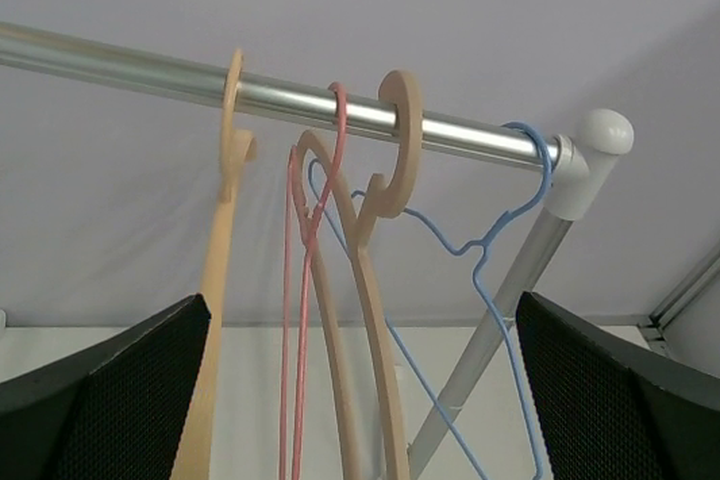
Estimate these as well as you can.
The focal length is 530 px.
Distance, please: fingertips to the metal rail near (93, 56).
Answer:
Approx. 0.189 meters.
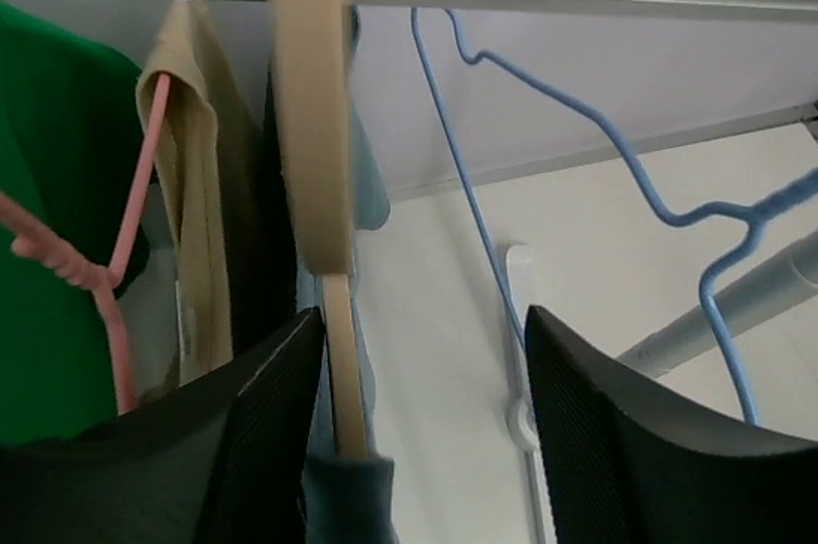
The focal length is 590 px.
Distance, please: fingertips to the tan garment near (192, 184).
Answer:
Approx. 0.135 meters.
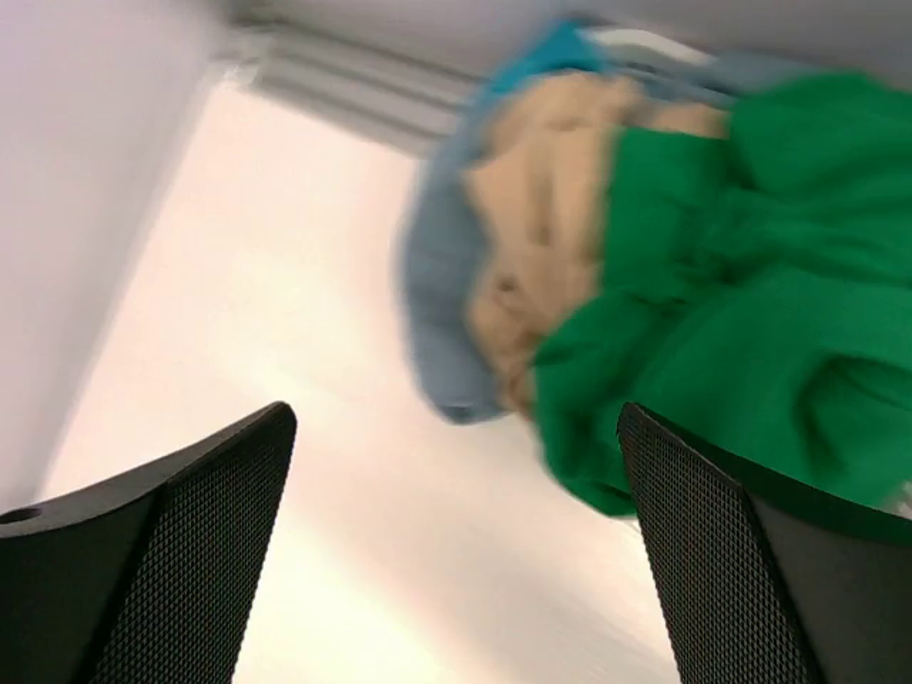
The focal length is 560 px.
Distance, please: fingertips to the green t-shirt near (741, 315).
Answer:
Approx. 0.136 meters.
